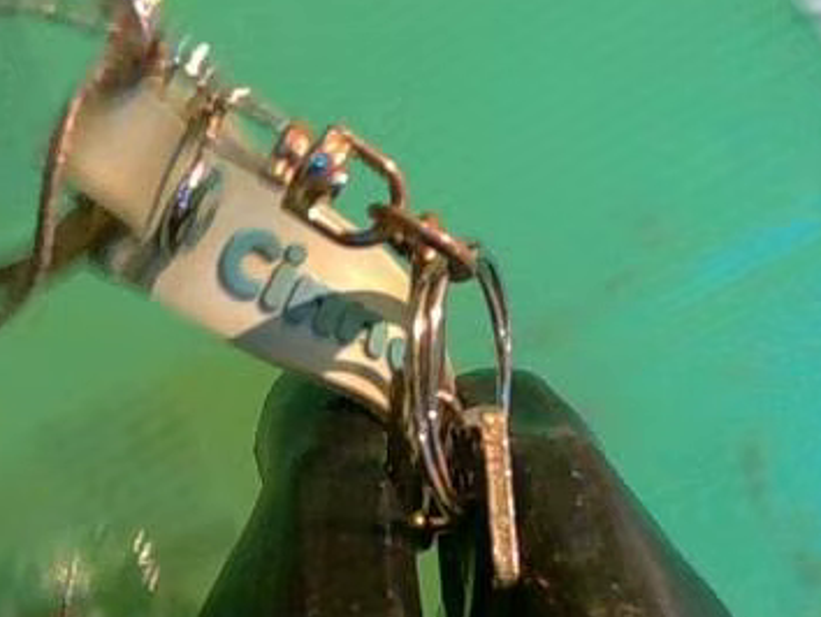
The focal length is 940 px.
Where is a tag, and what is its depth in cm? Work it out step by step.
Pixel: (214, 247)
Edges: (77, 124), (392, 376)
Size in the image = √((392 - 77)² + (376 - 124)²) = 403 px
Real size ≈ 3.5 cm
Distance from the camera = focal length · real size / size in the image = 940 · 3.5 / 403 = 8.2 cm
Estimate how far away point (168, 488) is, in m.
0.13
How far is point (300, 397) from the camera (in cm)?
9.0
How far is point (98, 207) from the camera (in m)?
0.08
